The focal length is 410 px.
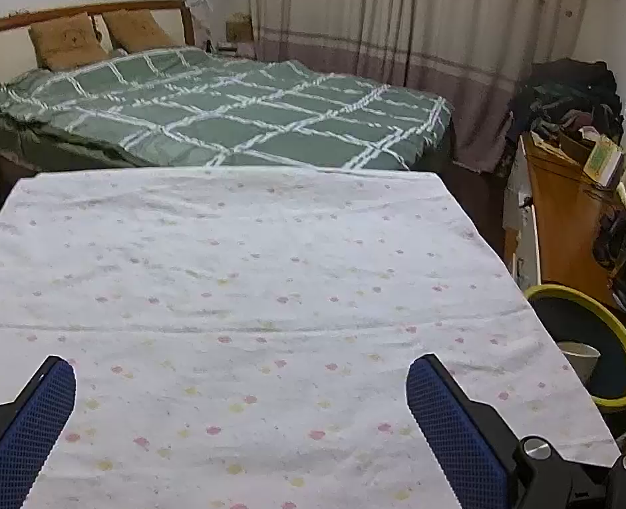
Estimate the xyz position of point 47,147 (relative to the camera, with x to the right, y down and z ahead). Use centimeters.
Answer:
(-100.7, -42.2, 129.8)

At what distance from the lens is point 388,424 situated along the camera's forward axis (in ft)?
0.927

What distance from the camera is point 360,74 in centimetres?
310.4

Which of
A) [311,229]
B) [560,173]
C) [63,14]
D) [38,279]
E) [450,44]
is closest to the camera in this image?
[38,279]

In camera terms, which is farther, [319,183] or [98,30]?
[98,30]

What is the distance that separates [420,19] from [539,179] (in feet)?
6.542

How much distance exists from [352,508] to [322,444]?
0.053 metres

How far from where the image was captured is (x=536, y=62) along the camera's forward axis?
2303 mm

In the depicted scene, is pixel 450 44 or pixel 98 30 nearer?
pixel 98 30

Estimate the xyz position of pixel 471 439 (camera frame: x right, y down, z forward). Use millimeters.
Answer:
(37, 40, 80)

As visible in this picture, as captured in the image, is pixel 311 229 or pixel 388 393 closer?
pixel 388 393

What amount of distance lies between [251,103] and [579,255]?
4.534 ft

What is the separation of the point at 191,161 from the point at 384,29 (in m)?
2.507

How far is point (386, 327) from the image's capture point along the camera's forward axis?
37.1 cm

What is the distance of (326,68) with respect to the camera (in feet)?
10.448

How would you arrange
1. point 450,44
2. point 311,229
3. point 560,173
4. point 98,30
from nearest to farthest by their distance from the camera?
point 311,229, point 560,173, point 98,30, point 450,44

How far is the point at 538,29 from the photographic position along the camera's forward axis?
241.3 cm

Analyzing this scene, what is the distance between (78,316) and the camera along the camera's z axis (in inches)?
12.59

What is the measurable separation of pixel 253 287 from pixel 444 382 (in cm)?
30.8

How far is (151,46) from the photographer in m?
2.349

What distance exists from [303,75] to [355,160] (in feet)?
4.546

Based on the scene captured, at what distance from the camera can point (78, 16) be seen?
6.204ft

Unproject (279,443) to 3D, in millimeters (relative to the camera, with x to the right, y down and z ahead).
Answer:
(-19, 128, 257)
